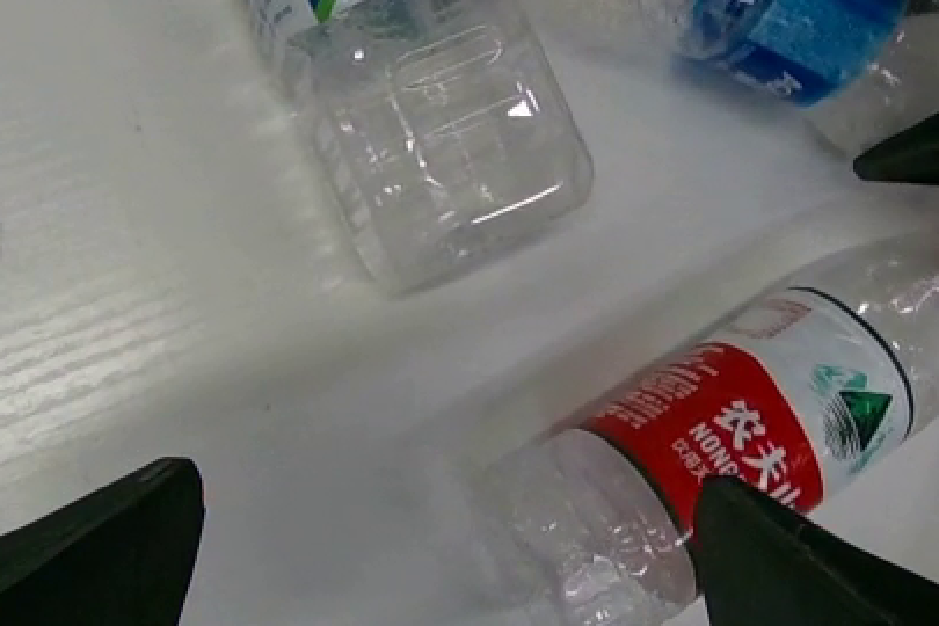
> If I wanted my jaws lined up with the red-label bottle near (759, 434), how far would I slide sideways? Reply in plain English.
It comes to 0.085 m right.
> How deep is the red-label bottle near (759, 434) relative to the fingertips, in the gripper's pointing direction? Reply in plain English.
Estimated 0.072 m.
